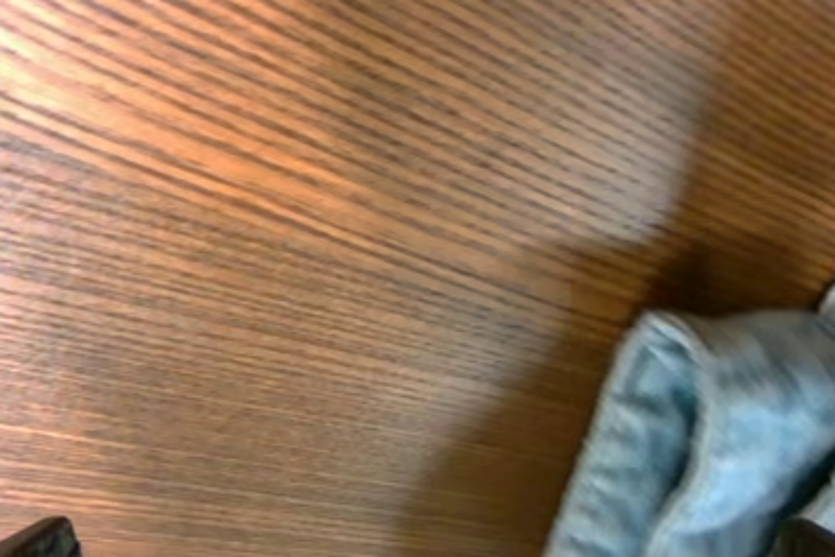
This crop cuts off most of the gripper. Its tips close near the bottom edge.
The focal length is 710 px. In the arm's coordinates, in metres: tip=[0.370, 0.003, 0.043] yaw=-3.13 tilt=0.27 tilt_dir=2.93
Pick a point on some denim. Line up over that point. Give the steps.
Denim: pixel (831, 433)
Going straight down, the gripper lands at: (358, 339)
Offset right in the picture ≈ 0.090 m
Offset up in the picture ≈ -0.015 m
Picture right, in the arm's axes = (cos(yaw), sin(yaw)) = (cos(-3.13), sin(-3.13)) = (-1.000, -0.012)
Picture up, in the arm's axes = (-sin(yaw), cos(yaw)) = (0.012, -1.000)
Move = offset right × picture right + offset up × picture up = 0.090 × (-1.000, -0.012) + (-0.015) × (0.012, -1.000) = (-0.090, 0.014) m
Target = tip + move = (0.370, 0.003) + (-0.090, 0.014) = (0.280, 0.017) m
Length of the move = √((-0.090)² + 0.014²) = 0.091 m
Lined up before the move (within 0.02 m)? 0.091 ≥ 0.02, so no
